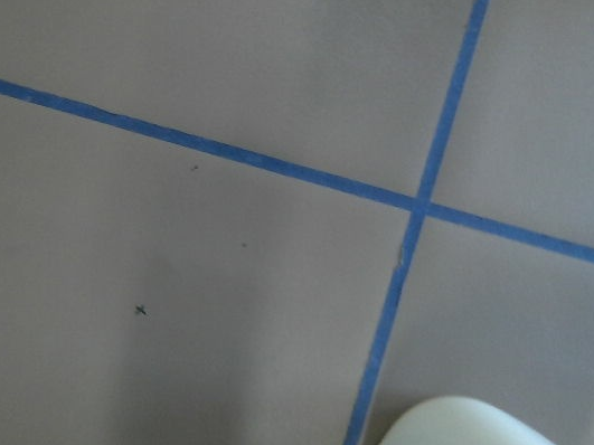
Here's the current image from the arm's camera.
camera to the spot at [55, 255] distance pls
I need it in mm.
360 millimeters
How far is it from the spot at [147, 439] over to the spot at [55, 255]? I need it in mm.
144 millimeters
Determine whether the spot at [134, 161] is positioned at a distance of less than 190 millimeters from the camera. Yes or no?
no
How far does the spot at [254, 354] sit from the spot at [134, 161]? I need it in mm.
160 millimeters
